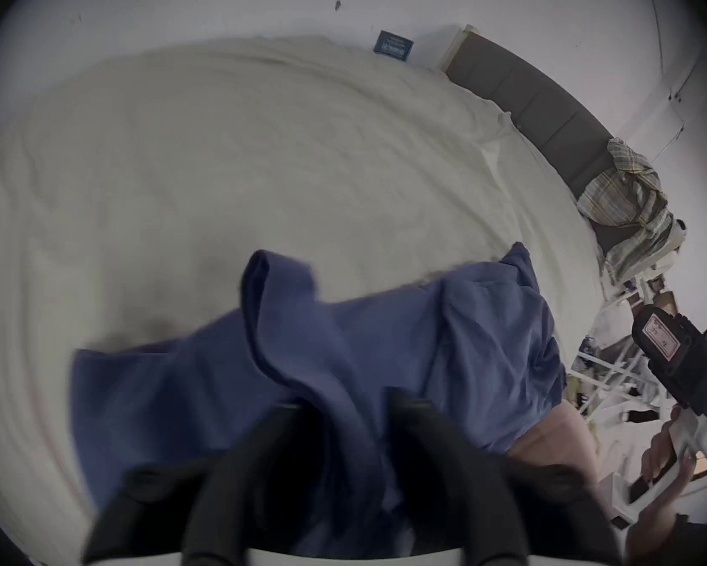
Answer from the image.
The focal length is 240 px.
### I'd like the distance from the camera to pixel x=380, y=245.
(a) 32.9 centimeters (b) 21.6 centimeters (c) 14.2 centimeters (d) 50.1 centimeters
b

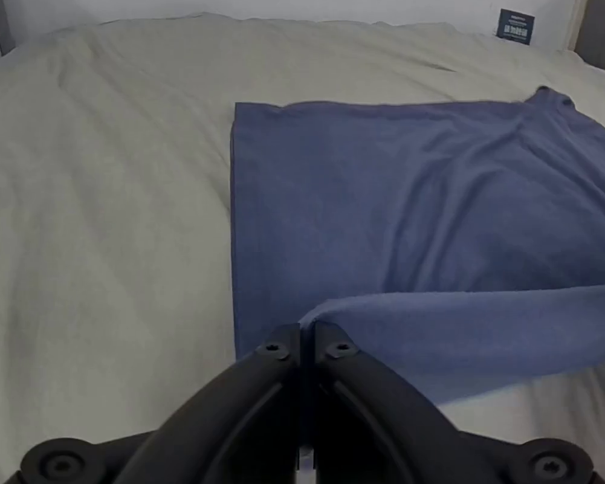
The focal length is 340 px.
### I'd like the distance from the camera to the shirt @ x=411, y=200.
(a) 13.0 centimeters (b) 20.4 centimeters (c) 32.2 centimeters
c

